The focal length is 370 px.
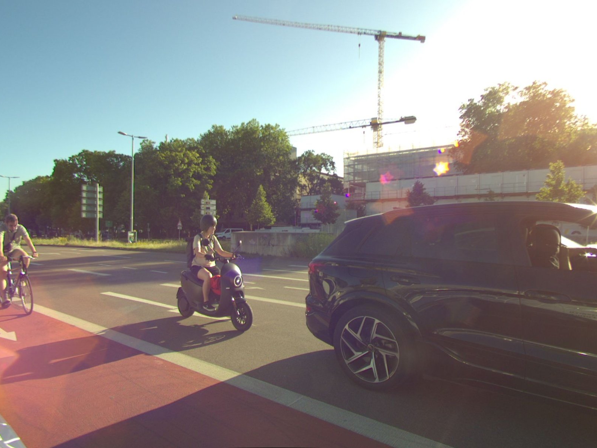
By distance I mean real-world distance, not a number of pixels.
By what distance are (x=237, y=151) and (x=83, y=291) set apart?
7199cm

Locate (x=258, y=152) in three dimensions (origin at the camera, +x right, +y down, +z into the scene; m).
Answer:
(-8.74, -14.74, 78.53)

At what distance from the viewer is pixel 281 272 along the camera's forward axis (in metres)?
12.0

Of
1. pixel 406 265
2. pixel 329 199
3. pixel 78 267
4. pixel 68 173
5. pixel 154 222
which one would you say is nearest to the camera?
pixel 406 265

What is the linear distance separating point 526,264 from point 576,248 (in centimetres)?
101

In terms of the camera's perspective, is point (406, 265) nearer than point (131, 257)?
Yes

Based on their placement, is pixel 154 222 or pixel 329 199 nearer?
pixel 329 199

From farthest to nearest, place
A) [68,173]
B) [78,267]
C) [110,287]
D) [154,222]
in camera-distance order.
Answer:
1. [68,173]
2. [154,222]
3. [78,267]
4. [110,287]

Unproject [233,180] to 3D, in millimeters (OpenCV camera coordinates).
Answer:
(-13050, -8421, 72598)

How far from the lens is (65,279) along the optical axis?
35.6ft

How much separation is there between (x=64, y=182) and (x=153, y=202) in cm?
3333

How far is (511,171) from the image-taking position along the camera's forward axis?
44.5 meters

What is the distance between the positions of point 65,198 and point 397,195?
6764 centimetres

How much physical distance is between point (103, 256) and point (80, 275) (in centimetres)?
929

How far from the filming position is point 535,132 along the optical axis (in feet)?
161

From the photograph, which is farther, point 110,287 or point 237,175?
point 237,175

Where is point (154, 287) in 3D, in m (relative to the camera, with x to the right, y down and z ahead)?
(-3.72, 1.58, 9.38)

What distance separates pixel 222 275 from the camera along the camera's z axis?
5.83m

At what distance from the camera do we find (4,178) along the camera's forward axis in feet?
152

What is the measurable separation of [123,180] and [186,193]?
15822mm

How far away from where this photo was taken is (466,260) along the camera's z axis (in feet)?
9.47

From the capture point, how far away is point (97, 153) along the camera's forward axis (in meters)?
73.1

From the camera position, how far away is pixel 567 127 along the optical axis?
49.2 m
